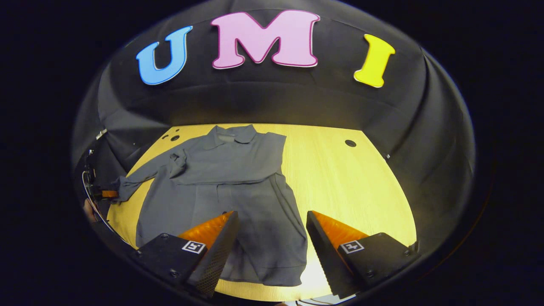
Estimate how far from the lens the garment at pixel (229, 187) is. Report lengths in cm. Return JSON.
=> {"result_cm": 34.9}
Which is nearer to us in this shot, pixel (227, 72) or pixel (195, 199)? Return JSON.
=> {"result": "pixel (195, 199)"}
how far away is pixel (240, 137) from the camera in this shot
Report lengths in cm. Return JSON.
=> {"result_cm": 54.2}
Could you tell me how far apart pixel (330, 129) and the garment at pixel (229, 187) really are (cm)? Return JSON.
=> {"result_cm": 56.9}
